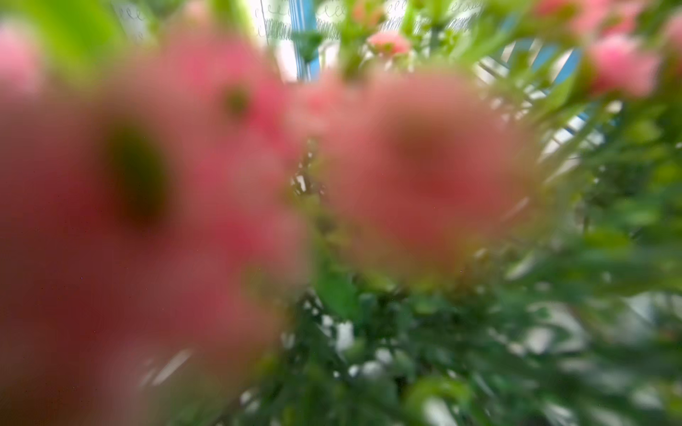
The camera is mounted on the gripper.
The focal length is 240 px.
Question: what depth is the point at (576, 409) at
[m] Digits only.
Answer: 0.063

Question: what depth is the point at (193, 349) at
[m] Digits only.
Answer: 0.064

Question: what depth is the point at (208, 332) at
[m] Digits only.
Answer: 0.065

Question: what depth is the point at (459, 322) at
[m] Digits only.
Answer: 0.082

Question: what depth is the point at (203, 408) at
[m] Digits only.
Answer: 0.080

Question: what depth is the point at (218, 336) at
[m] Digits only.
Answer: 0.066

